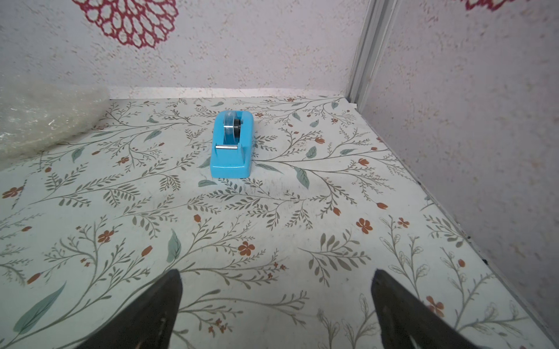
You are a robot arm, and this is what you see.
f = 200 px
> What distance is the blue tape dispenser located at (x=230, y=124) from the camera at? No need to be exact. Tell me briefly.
Around 26 centimeters.
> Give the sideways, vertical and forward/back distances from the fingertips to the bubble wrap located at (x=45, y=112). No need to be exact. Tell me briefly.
Go 32 centimeters to the left, 4 centimeters up and 20 centimeters forward.
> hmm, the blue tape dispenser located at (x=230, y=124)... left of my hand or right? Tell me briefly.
From what I can see, left.
